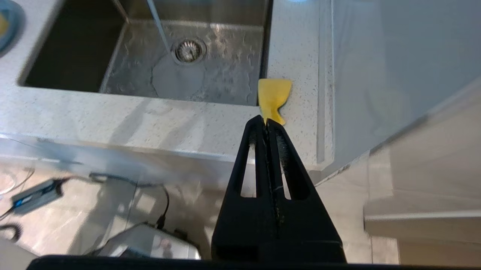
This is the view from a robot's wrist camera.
Which would the camera see as farther away: the drain strainer or the yellow sponge located at 274,87? Tell me briefly.
Answer:
The drain strainer is further.
Give your best guess for how wide the drain strainer is. (Unit: meters) Tell me briefly.
Answer:
It measures about 0.103 m.
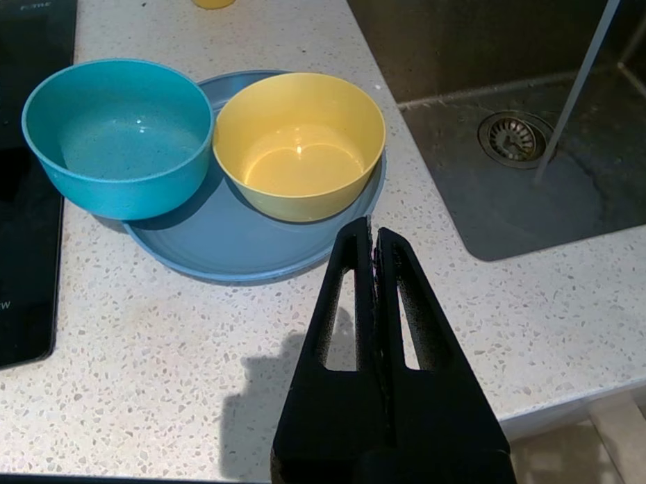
Which would the camera see as farther away: the drain strainer located at 513,130 or the yellow bowl? Tell me briefly.
Answer:
The drain strainer is further.
